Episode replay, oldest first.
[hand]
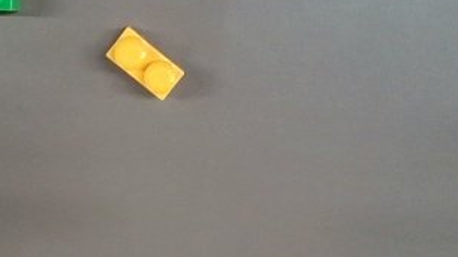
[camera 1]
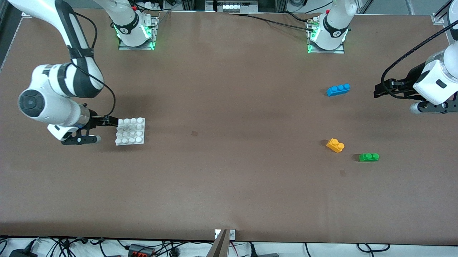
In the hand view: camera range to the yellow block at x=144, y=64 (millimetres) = 492
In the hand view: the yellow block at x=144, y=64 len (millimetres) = 64
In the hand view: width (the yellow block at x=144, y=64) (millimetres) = 32
